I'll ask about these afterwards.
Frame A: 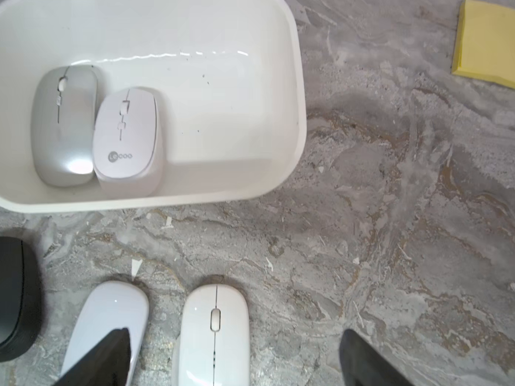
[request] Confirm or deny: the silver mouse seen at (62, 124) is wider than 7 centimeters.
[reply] Nope
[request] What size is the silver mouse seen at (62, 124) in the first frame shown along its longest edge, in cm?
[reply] Roughly 10.7 centimeters
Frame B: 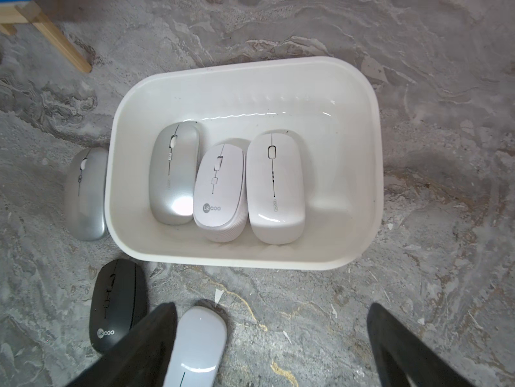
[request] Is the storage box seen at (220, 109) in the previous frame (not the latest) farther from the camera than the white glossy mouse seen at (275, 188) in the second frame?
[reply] Yep
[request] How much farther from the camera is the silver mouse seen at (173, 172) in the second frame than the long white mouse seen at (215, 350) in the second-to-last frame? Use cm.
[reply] 4.6 centimeters
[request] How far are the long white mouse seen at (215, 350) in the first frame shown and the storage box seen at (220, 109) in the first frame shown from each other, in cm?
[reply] Roughly 20.4 centimeters
